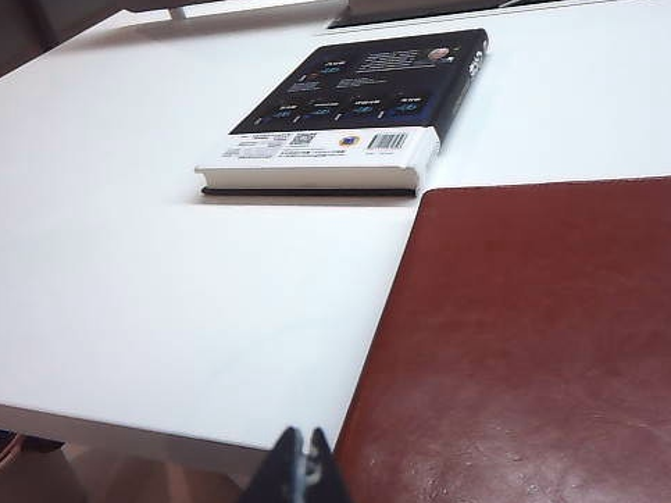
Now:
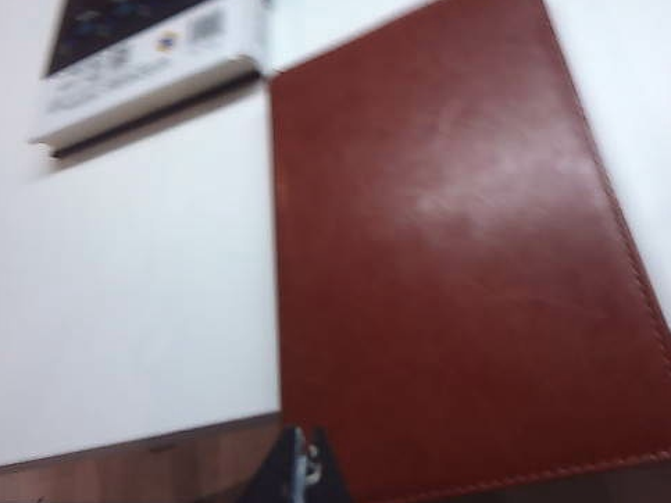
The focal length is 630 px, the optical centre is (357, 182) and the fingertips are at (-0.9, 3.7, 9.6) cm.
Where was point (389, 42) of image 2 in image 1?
[550, 196]
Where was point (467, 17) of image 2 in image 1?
[629, 199]
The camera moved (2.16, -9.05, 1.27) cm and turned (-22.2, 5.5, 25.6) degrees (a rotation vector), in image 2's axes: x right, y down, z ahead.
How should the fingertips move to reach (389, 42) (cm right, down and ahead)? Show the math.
Match in image 1: (550, 196)
Lens distortion: small
Corrected for the turn = (550, 196) rotated by (22.2, -5.5, -25.6) degrees = (431, -128)
Parallax in y = -128 - 42 = -170 px
Pixels from centre = -128 - 182 = -310 px
Depth = (focal length × move down - pixels from centre × move ahead) / parallax = (630 × (-9.05) - (-310) × 1.27) / (-170) = (-5701.5 - (-393.7)) / (-170) = -5307.8 / (-170) = 31.2 cm
Right of the camera = (x - centre x) × depth / focal length = (389 - 357) × 31.2 / 630 = 1.6 cm
Down from the camera = (y - centre y) × depth / focal length = (42 - 182) × 31.2 / 630 = -6.9 cm
Offset = (right, down, depth) - fingertips = (1.6, -6.9, 31.2) - (-0.9, 3.7, 9.6) = (2.5, -10.6, 21.6) cm
If I closed now, would that point be between the fingertips? no
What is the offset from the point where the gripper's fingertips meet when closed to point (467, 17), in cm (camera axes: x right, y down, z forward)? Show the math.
Match in image 1: (629, 199)
Lens distortion: small
Corrected for the turn = (629, 199) rotated by (22.2, -5.5, -25.6) degrees = (508, -162)
Parallax in y = -162 - 17 = -179 px
Pixels from centre = -162 - 182 = -344 px
Depth = (focal length × move down - pixels from centre × move ahead) / parallax = (630 × (-9.05) - (-344) × 1.27) / (-179) = (-5701.5 - (-436.88)) / (-179) = -5264.62 / (-179) = 29.4 cm
Right of the camera = (x - centre x) × depth / focal length = (467 - 357) × 29.4 / 630 = 5.1 cm
Down from the camera = (y - centre y) × depth / focal length = (17 - 182) × 29.4 / 630 = -7.7 cm
Offset = (right, down, depth) - fingertips = (5.1, -7.7, 29.4) - (-0.9, 3.7, 9.6) = (6.0, -11.4, 19.8) cm
If I closed now, would that point be between the fingertips? no
